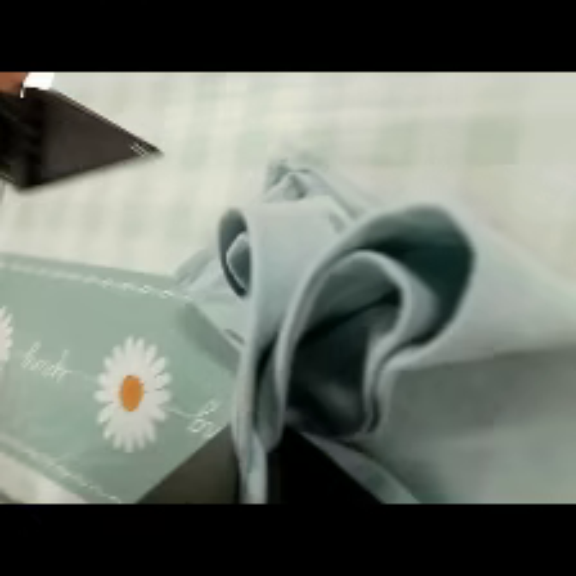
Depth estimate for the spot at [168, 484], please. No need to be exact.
Roughly 0.14m.
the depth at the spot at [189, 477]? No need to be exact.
Roughly 0.14m.
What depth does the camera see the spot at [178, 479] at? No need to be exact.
Roughly 0.14m.
